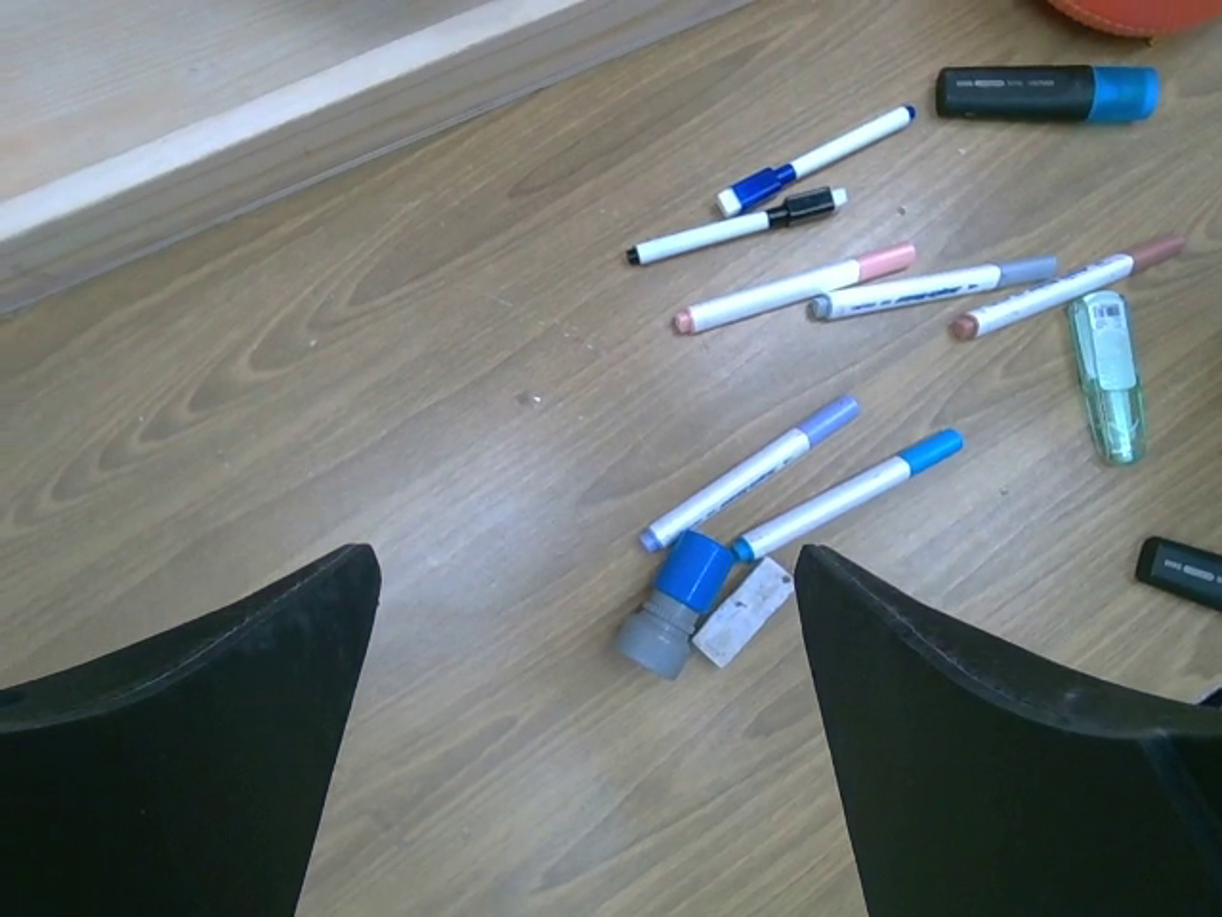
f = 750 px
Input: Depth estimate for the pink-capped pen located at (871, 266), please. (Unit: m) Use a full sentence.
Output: From the viewpoint of this photo, the pink-capped pen located at (871, 266) is 0.367 meters away.
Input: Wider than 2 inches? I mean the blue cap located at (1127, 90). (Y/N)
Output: N
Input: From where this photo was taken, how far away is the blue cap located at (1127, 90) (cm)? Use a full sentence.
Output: Seen from the camera, the blue cap located at (1127, 90) lies at a depth of 36.8 centimeters.
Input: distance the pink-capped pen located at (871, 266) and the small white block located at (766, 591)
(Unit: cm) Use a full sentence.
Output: distance from the pink-capped pen located at (871, 266) to the small white block located at (766, 591) is roughly 16.7 centimeters
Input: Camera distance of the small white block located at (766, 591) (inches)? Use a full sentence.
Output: Looking through the camera, the small white block located at (766, 591) is about 13.8 inches away.
